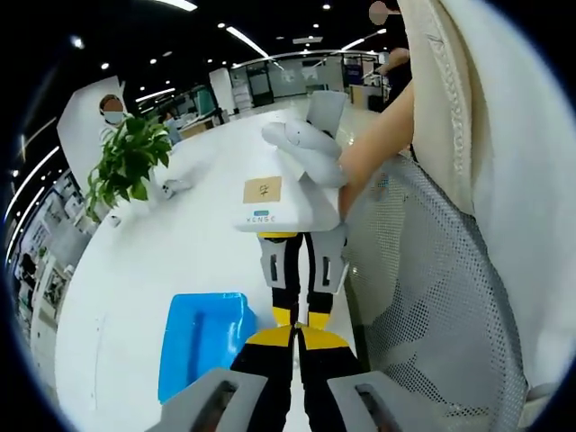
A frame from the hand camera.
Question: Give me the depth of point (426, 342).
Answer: Approx. 0.153 m.

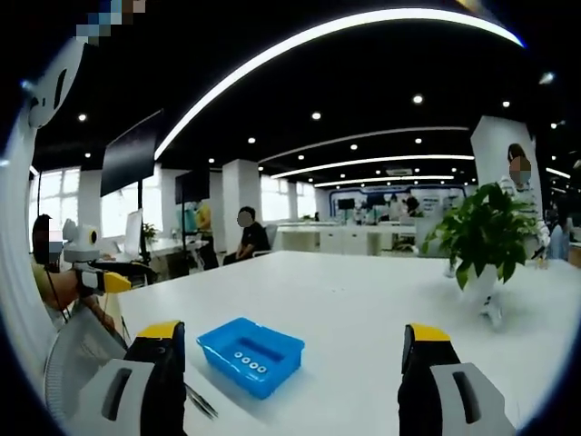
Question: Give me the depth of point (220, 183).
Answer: Approx. 4.678 m.

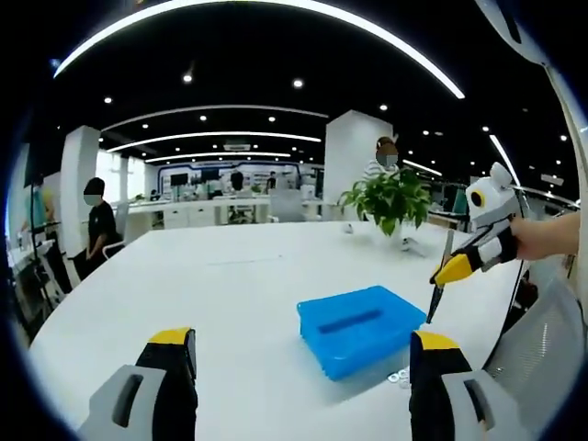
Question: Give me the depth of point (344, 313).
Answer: Approx. 0.303 m.

